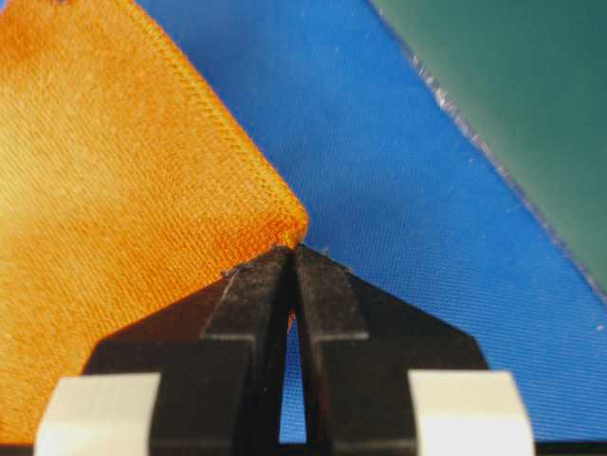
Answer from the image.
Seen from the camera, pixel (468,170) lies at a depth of 259 millimeters.
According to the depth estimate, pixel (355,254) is 252 millimeters from the camera.
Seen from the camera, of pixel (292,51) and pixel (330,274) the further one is pixel (292,51).
